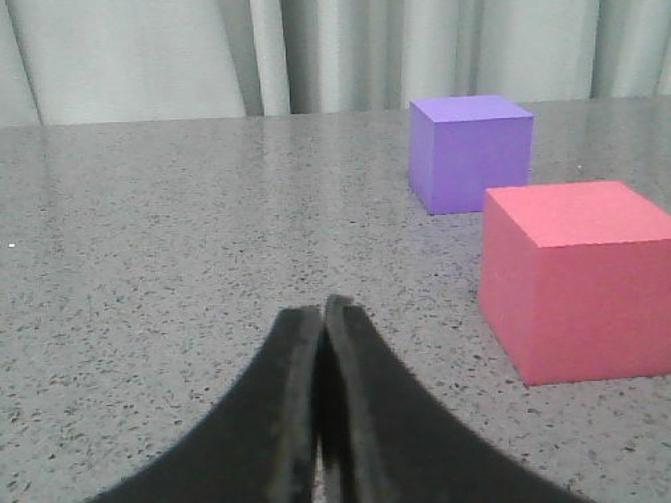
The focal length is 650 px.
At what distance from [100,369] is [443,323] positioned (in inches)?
5.80

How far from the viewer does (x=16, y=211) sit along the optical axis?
1.404ft

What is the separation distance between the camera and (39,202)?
0.442 metres

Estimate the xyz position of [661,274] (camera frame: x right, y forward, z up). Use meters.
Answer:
(0.116, 0.239, -0.008)

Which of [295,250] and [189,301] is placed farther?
[295,250]

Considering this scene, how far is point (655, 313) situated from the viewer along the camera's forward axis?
0.246 m

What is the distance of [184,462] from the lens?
70 mm

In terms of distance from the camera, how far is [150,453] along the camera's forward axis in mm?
227

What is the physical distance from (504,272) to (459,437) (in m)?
0.201

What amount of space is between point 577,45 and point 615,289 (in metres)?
0.479

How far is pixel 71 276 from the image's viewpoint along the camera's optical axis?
1.127ft

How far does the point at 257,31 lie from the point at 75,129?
196mm

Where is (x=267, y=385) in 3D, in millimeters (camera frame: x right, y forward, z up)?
(-9, 89, -18)

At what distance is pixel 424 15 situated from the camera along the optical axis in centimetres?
62.2

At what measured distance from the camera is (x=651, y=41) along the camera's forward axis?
2.136ft

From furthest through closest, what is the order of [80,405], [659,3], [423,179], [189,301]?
1. [659,3]
2. [423,179]
3. [189,301]
4. [80,405]

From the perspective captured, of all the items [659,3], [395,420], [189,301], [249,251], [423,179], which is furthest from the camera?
[659,3]

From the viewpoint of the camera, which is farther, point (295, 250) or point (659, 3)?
point (659, 3)

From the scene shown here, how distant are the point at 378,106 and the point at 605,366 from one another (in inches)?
18.94

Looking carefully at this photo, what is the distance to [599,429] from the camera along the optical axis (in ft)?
0.771

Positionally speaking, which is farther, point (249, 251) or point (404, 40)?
point (404, 40)

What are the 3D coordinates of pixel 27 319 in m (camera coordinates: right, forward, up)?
(-0.144, 0.307, -0.031)

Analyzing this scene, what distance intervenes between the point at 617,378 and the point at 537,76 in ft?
1.548
